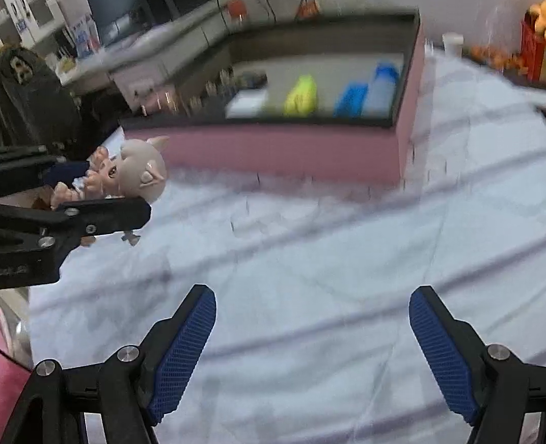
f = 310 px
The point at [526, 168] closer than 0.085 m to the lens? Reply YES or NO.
NO
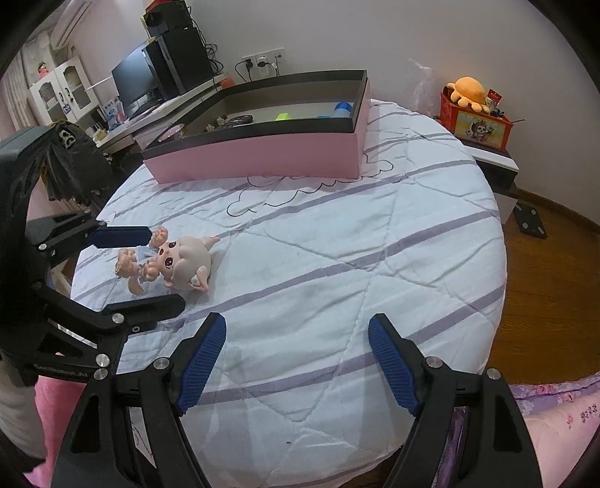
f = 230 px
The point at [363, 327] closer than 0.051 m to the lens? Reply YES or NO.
NO
